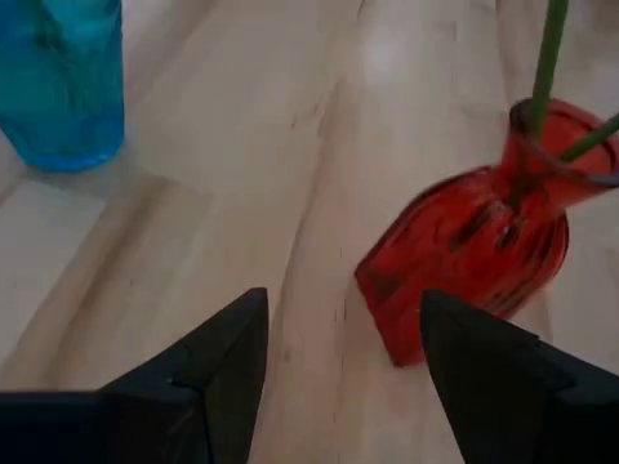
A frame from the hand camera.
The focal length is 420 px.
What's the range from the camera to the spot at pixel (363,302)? 19.7 cm.
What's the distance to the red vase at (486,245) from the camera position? 13.4 cm.
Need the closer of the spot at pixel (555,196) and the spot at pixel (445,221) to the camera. The spot at pixel (555,196).
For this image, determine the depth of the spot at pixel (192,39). 29.5 cm.
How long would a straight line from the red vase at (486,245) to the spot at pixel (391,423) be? 8.4 cm.
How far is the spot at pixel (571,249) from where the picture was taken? 24.5 cm.
